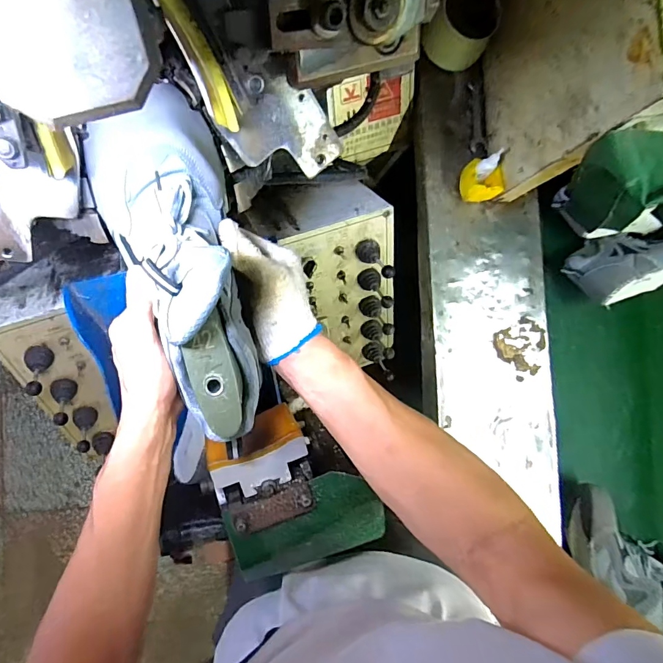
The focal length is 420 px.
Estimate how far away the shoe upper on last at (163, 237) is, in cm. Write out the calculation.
Edge pixels: (118, 115), (251, 429)
True span ≈ 27.3 cm
Span in the image = √((251 - 118)² + (429 - 115)²) = 341 px
Depth = focal length × true span / span in the image = 420 × 27.3 / 341 = 33.6 cm
